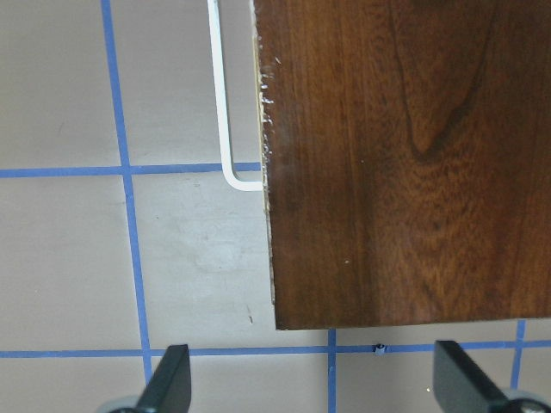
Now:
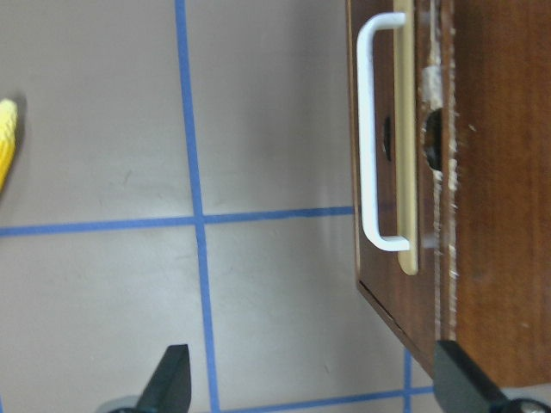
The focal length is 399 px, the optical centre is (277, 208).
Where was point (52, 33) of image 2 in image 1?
out of view
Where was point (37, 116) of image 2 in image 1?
out of view
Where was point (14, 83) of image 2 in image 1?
out of view
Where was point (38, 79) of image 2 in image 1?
out of view
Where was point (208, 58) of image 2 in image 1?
out of view
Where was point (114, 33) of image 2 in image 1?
out of view
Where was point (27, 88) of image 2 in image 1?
out of view
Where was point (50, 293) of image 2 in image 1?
out of view
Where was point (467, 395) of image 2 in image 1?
on the gripper
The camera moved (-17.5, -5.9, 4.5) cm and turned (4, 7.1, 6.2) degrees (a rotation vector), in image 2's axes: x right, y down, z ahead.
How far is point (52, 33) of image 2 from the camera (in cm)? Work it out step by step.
In image 1: out of view, so can't triangulate
Depth ≈ 35.0 cm
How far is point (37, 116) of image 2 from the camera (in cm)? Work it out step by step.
In image 1: out of view, so can't triangulate
Depth ≈ 35.8 cm
